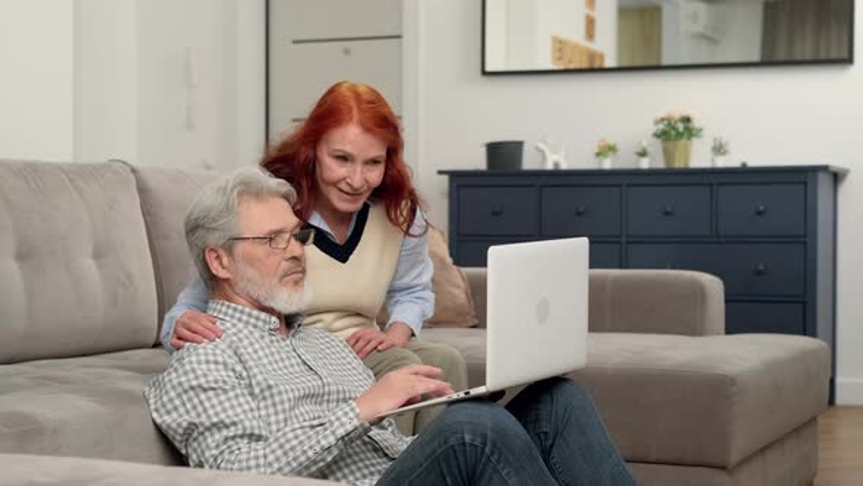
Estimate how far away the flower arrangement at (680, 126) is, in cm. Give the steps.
Edge pixels: (652, 130), (703, 129)
Real size ≈ 20.7 cm
Apparent size = √((703 - 652)² + (130 - 129)²) = 51 px
Focal length ≈ 1390 px
Distance = focal length · real size / apparent size = 1390 · 20.7 / 51 = 564.2 cm
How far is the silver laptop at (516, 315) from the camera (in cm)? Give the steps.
Edge pixels: (383, 416), (588, 240)
Real size ≈ 38.7 cm
Apparent size = √((588 - 383)² + (416 - 240)²) = 270 px
Distance = focal length · real size / apparent size = 1390 · 38.7 / 270 = 199.2 cm
